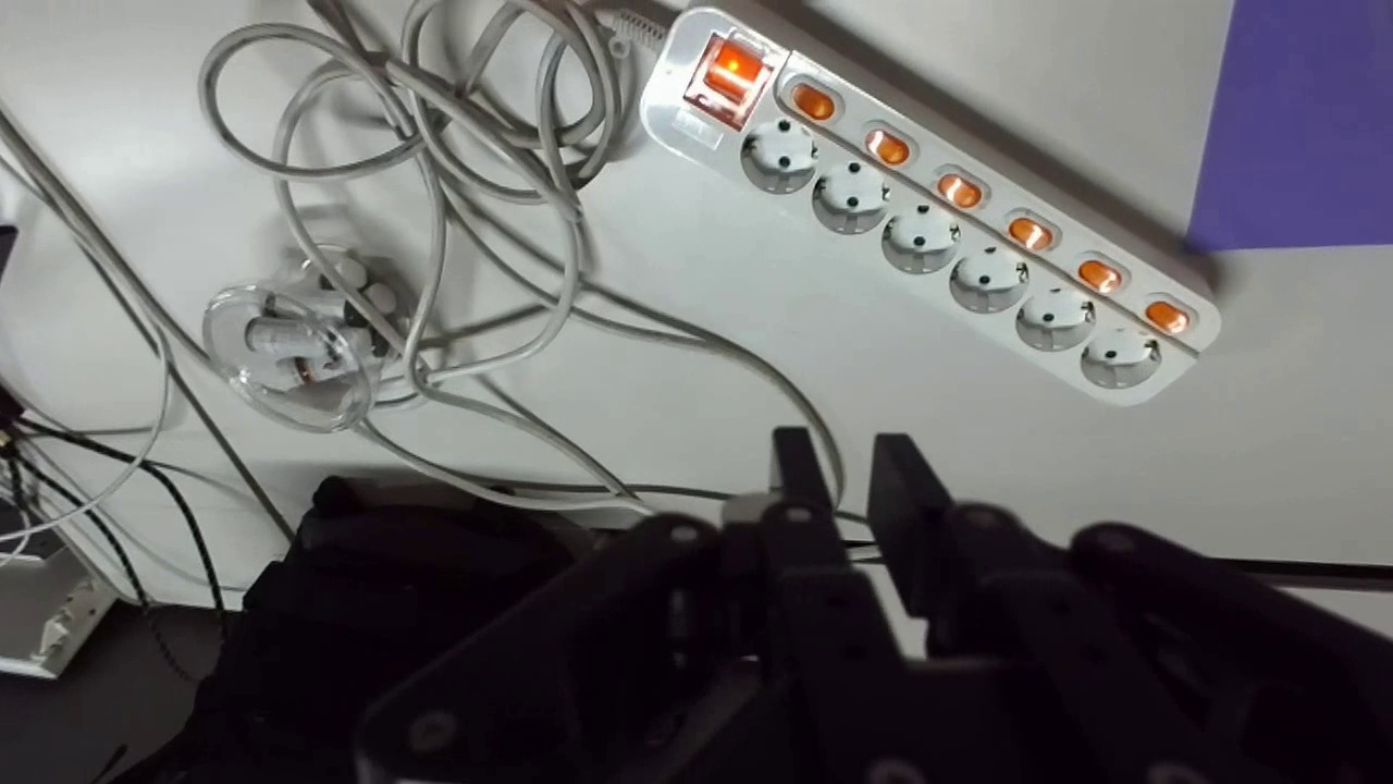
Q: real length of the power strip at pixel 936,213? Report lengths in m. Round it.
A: 0.31 m
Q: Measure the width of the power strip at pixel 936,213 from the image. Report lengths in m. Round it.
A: 0.08 m
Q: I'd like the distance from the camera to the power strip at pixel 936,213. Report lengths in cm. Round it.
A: 41 cm
